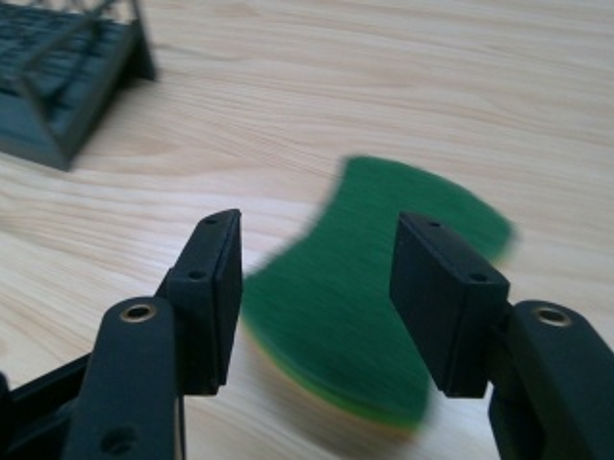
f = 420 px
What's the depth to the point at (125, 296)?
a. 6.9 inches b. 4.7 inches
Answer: a.
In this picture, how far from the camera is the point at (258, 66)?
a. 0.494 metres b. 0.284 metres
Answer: b.
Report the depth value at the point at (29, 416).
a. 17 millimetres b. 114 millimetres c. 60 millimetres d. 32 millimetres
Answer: c.
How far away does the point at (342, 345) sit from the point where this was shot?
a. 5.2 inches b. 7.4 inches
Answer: a.
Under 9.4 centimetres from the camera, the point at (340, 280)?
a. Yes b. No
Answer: b.
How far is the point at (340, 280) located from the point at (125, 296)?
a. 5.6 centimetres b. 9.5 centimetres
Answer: b.
